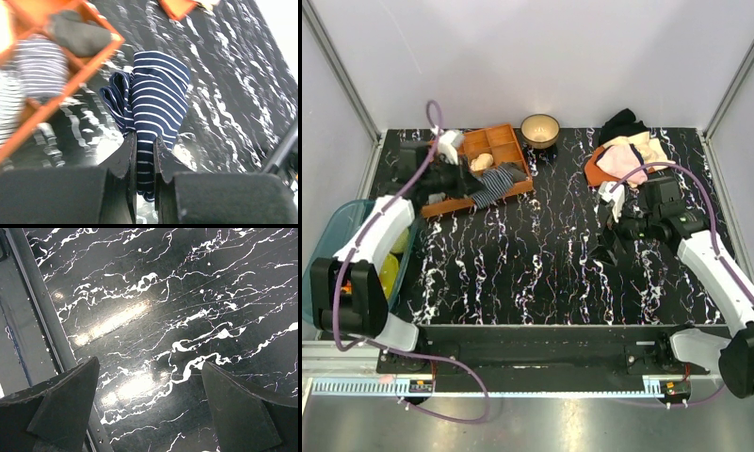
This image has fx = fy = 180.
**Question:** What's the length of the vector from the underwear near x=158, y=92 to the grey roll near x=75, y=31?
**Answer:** Approx. 8 inches

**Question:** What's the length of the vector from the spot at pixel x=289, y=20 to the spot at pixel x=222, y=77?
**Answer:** Approx. 15 inches

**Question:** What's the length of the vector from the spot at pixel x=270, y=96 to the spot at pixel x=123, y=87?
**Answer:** Approx. 23 inches

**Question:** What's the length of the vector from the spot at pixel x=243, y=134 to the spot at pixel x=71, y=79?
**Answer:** Approx. 17 inches

